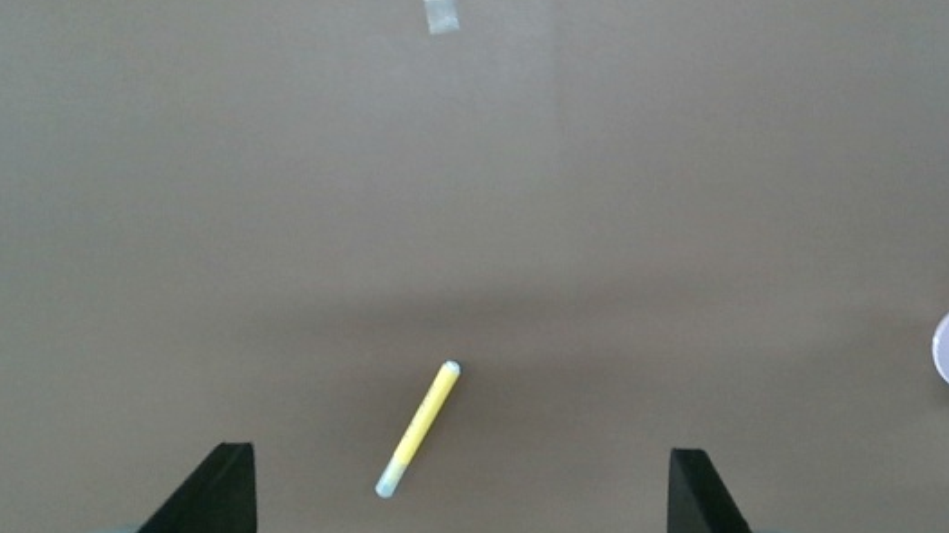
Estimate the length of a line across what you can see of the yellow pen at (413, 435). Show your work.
Actual size: about 13.6 cm
Edges: (380, 495), (455, 361)
Apparent size = sqrt((455 - 380)^2 + (495 - 361)^2) = 154 px
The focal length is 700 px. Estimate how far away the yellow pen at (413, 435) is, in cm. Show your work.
Distance from the camera = focal length * actual size / apparent size = 700 * 13.6 / 154 = 61.8 cm
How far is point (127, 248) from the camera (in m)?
0.583
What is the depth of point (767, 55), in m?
0.587
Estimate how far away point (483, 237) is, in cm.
59.3
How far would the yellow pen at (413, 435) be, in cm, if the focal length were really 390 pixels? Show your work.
Distance from the camera = focal length * actual size / apparent size = 390 * 13.6 / 154 = 34.4 cm
